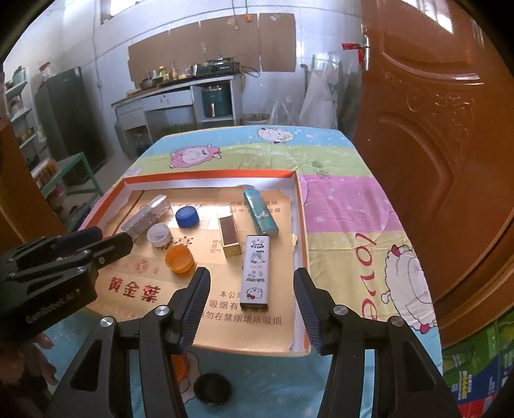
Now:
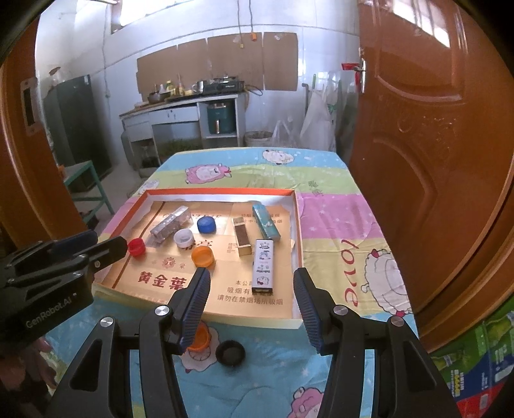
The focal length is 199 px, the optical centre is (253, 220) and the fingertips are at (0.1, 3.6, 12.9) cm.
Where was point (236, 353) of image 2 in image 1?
[220, 389]
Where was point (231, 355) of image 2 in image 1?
[214, 391]
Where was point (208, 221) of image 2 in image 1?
[188, 212]
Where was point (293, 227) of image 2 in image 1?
[294, 217]
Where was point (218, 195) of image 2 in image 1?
[204, 179]
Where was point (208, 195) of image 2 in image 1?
[192, 180]
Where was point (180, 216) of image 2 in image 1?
[156, 208]
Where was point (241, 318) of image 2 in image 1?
[227, 342]
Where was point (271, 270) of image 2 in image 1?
[266, 279]
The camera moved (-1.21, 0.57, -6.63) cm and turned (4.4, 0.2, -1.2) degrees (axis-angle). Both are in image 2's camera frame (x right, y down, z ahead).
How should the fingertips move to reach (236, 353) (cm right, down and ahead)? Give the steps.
In image 1: (220, 389)
Lens distortion: too large to triangulate
Estimated depth: about 16.6 cm
Right of the camera: about -1.7 cm
Down from the camera: about 13.3 cm
From the fingertips = (right, down, depth) - fingertips = (-1.7, 13.3, 16.6) - (0.1, 3.6, 12.9) = (-1.8, 9.7, 3.7) cm
Would closing now pinch that exact spot? no
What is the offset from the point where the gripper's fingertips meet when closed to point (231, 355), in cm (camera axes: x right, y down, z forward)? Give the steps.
In image 1: (214, 391)
Lens distortion: too large to triangulate
Estimated depth: about 16.5 cm
Right of the camera: about -2.2 cm
Down from the camera: about 13.6 cm
From the fingertips = (right, down, depth) - fingertips = (-2.2, 13.6, 16.5) - (0.1, 3.6, 12.9) = (-2.3, 10.0, 3.6) cm
Would closing now pinch that exact spot? no
